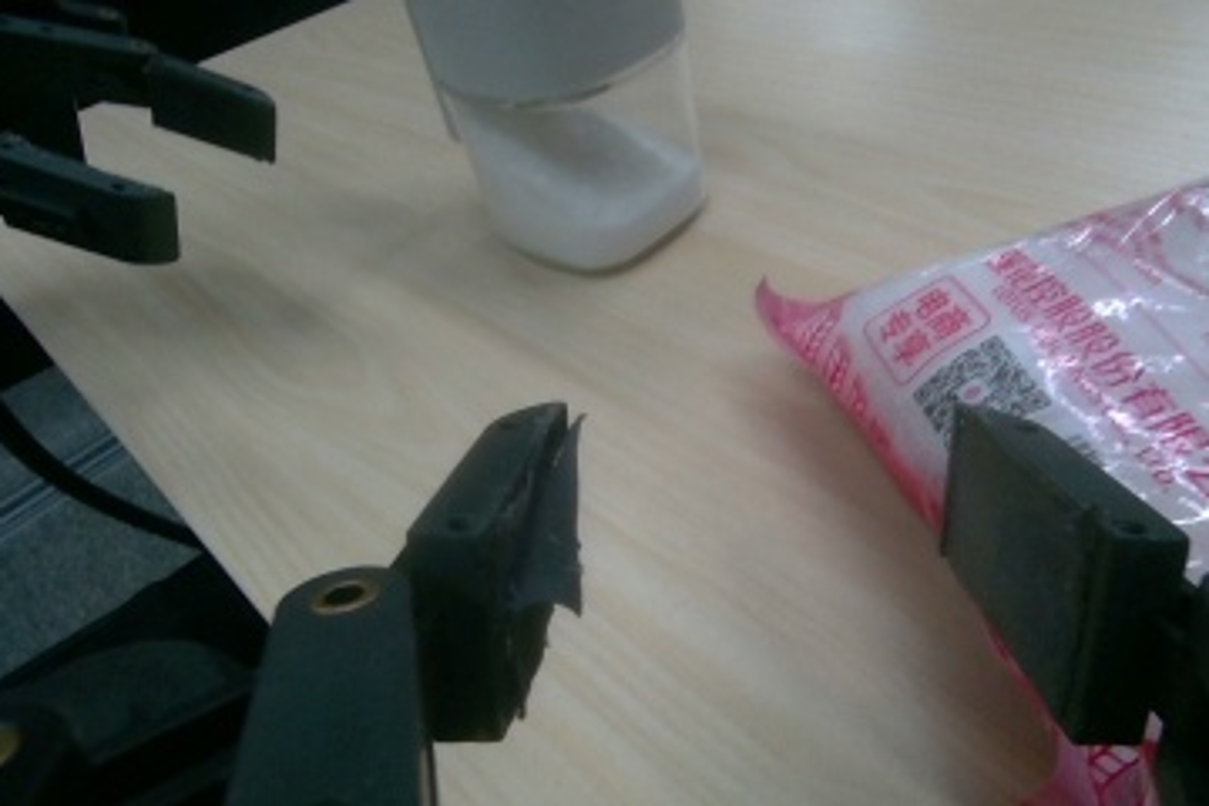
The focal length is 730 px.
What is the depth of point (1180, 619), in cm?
6.7
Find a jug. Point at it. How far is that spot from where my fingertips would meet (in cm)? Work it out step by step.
Where the fingertips would meet: pixel (748, 445), depth ~ 11.2 cm
Jug: pixel (569, 129), depth ~ 23.4 cm
Ahead = object depth - fingertip depth = 23.4 - 11.2 = 12.2 cm
Right of the fingertips ~ -4.8 cm
Down from the fingertips ~ -9.5 cm
Straight-line distance = sqrt(ahead**2 + right**2 + down**2) = sqrt(12.2**2 + (-4.8)**2 + (-9.5)**2) = 16.2 cm
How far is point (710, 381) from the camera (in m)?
0.22
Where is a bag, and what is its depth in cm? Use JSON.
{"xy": [1156, 367], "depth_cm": 13.3}
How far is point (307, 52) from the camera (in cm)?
50.3
